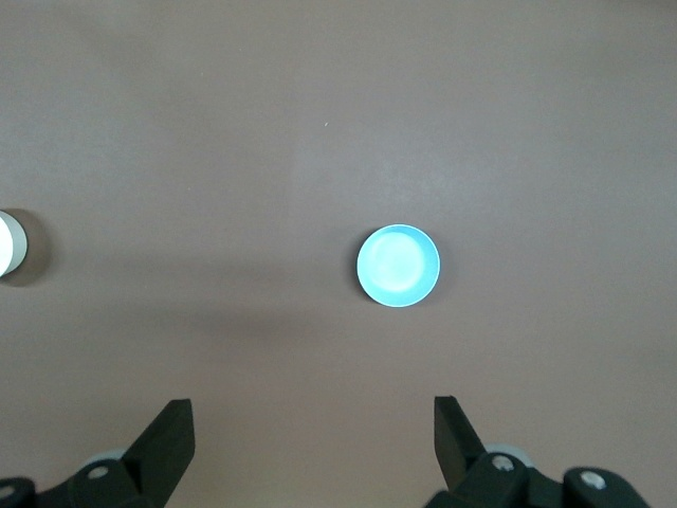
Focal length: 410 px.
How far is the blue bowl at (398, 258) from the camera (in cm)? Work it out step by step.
Physical span ≈ 12.3 cm
Opposite edges: (398, 224), (398, 306)
Span in pixels = 306 - 224 = 82 px
Distance = focal length * physical span / span in pixels = 410 * 12.3 / 82 = 61.5 cm
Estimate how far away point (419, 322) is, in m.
0.647
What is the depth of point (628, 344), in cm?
65.5
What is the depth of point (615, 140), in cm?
62.2
